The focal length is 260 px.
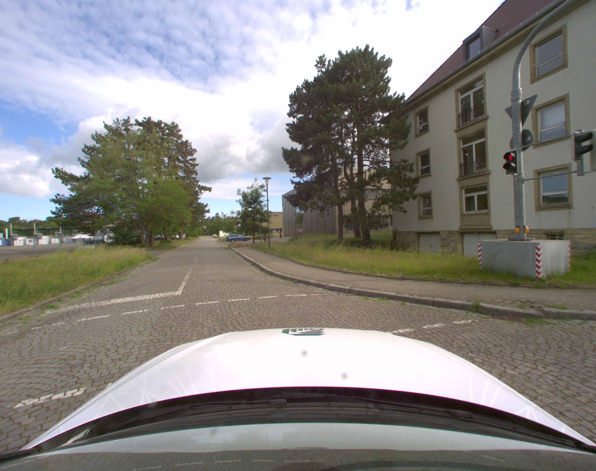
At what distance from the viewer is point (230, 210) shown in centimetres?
2982

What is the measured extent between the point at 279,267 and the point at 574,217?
14828 millimetres

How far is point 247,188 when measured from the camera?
3097cm

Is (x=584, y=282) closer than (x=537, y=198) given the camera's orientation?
Yes

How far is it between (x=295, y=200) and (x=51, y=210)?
105ft

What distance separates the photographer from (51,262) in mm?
11310

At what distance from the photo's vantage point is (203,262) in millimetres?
14317

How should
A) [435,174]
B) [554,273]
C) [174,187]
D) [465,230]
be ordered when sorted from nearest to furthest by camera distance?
1. [554,273]
2. [465,230]
3. [435,174]
4. [174,187]

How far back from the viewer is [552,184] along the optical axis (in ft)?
50.5

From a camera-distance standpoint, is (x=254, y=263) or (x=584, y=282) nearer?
(x=584, y=282)

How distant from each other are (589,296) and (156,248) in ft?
109

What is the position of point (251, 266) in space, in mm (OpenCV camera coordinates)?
(-2262, 1492, 12395)

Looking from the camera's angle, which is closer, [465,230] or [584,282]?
[584,282]

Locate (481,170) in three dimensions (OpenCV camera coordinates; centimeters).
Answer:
(1223, -432, 1698)

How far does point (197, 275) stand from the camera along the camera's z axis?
979cm

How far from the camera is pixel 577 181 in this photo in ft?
41.0

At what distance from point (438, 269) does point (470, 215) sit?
1302cm

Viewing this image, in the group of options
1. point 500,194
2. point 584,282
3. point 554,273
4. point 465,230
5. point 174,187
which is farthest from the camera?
point 174,187

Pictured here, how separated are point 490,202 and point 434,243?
560 centimetres

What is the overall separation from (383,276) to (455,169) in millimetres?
15039

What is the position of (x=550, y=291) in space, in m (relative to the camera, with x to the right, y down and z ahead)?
(5.44, 1.19, 5.53)

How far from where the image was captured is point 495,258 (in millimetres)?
6923

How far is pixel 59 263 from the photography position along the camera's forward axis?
11349mm
